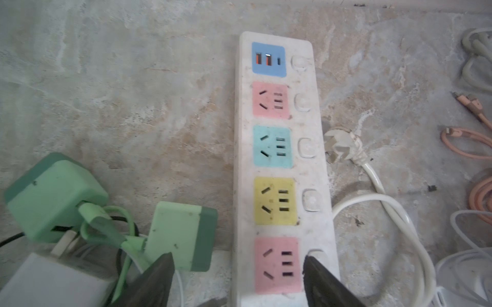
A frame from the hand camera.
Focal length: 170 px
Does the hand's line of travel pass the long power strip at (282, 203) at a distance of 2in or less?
Yes
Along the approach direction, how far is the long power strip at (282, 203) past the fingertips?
45mm
